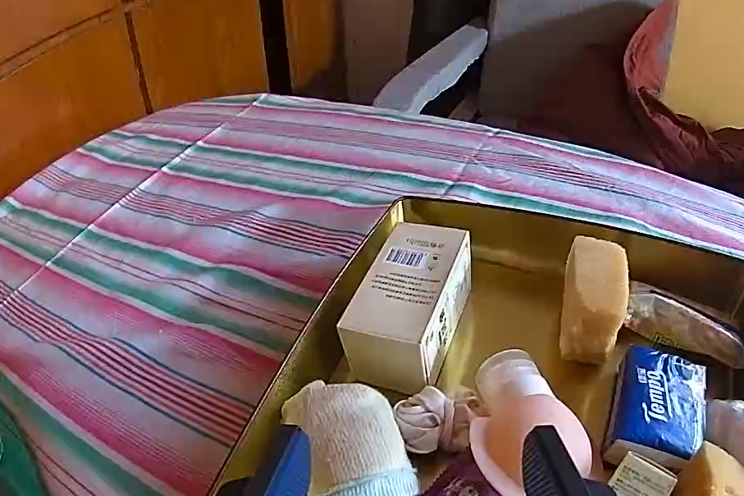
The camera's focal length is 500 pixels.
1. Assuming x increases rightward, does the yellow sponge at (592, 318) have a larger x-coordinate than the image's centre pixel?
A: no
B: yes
B: yes
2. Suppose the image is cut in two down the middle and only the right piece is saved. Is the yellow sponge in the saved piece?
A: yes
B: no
A: yes
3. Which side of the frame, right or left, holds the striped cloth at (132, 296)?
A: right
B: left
B: left
